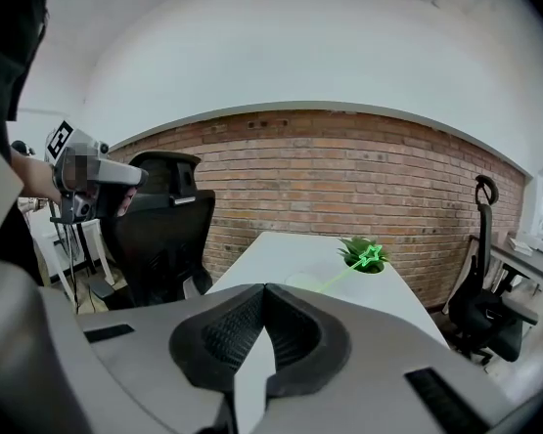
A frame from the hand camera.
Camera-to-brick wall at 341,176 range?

Roughly 76.4 cm.

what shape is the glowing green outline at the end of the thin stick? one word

star

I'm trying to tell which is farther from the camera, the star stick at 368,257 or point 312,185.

Point 312,185.

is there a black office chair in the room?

yes, there is

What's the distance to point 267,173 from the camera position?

Roughly 82.8 cm.

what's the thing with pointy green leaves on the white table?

a small plant

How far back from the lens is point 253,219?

Roughly 90.2 cm.

